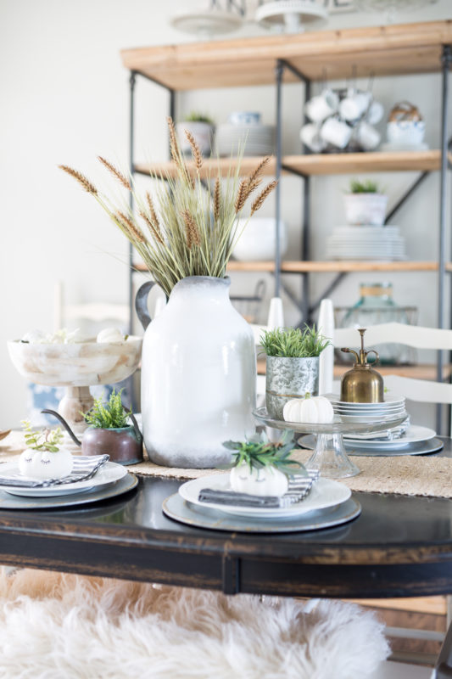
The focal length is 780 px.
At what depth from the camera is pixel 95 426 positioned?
126 cm

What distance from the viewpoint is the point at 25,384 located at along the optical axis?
3.54 meters

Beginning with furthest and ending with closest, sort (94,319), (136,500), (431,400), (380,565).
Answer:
(94,319) → (431,400) → (136,500) → (380,565)

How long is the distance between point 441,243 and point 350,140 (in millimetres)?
524

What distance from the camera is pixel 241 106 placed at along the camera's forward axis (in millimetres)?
3254

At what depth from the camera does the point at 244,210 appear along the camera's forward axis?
10.8 feet

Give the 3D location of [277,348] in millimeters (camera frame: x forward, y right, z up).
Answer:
(1282, 85, -15)

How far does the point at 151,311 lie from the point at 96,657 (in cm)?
255

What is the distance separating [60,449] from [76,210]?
2.57 metres

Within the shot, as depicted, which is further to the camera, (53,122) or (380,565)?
(53,122)

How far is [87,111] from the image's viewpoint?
3457 millimetres

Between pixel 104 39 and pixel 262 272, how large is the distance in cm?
126

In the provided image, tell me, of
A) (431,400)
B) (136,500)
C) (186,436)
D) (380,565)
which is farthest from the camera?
(431,400)

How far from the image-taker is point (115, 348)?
54.1 inches

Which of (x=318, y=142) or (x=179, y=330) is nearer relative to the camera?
(x=179, y=330)

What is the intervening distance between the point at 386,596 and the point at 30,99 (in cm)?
321

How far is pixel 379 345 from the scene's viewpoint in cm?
279

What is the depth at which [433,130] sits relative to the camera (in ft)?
9.83

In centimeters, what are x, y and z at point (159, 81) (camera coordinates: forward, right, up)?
(319, -27, 105)

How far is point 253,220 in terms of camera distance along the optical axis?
9.59 ft

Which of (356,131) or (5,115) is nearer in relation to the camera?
(356,131)

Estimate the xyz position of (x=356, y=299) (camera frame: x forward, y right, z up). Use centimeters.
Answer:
(312, 52, 16)

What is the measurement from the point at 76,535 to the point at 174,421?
34 centimetres
